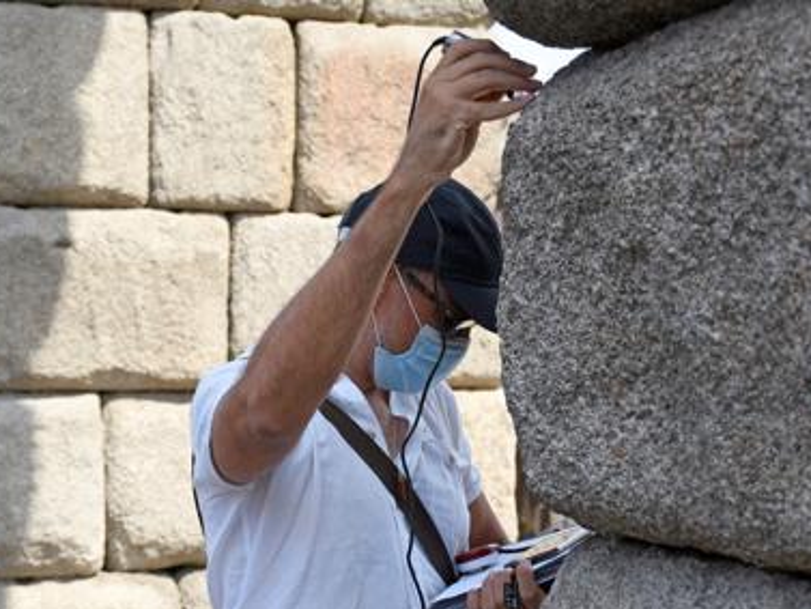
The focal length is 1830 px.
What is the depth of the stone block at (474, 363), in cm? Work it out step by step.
Opposite edges: (475, 327), (475, 389)
Real size: about 19.4 cm
Size in the image = 389 - 327 = 62 px
Distance from the camera = focal length * real size / size in the image = 1830 * 19.4 / 62 = 572.6 cm
